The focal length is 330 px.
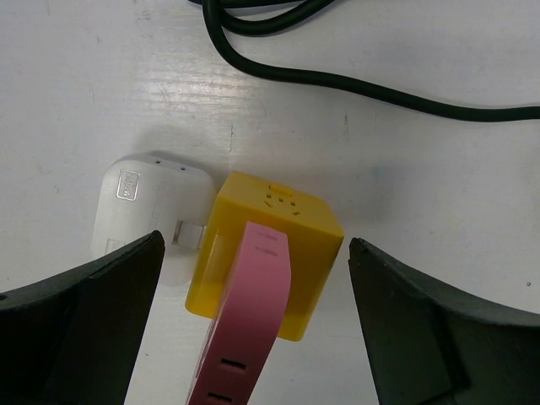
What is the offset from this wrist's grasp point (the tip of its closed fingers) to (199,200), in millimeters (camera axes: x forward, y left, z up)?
(20, 30, 20)

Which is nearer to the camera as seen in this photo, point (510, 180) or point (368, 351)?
point (368, 351)

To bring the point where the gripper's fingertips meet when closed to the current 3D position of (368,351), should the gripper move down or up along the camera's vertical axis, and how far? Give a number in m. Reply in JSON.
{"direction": "down", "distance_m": 0.036}

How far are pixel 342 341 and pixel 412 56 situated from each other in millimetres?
184

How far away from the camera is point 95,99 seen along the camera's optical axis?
7.19 inches

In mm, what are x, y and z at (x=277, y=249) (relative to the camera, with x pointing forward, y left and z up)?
(111, -3, -15)

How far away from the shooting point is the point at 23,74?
179 millimetres

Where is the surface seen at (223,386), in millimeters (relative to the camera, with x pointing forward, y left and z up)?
(94, 13, -52)

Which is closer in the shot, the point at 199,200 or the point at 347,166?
the point at 199,200

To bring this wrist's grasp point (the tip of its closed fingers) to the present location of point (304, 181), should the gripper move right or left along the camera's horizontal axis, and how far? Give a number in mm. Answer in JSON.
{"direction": "right", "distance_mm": 27}

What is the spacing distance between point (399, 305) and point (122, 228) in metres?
0.13

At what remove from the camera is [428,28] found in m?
0.17

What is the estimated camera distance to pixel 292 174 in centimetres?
19.4

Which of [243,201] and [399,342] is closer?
[399,342]

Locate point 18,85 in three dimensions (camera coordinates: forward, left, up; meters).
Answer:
(0.180, 0.138, 0.066)

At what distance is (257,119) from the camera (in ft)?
0.61

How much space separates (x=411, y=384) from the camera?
84 mm

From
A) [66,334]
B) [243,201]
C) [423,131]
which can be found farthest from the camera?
[423,131]

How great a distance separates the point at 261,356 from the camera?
0.09 m

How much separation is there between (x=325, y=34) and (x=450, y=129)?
8.8 cm

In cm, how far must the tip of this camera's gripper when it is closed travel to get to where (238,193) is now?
2.4

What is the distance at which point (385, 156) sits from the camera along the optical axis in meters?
0.19

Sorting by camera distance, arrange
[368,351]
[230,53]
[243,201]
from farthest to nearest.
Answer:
[230,53], [243,201], [368,351]

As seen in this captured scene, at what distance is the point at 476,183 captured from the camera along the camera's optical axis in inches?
7.69

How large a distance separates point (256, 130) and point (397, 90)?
3.17 inches

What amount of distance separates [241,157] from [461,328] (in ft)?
0.48

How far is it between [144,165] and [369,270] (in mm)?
112
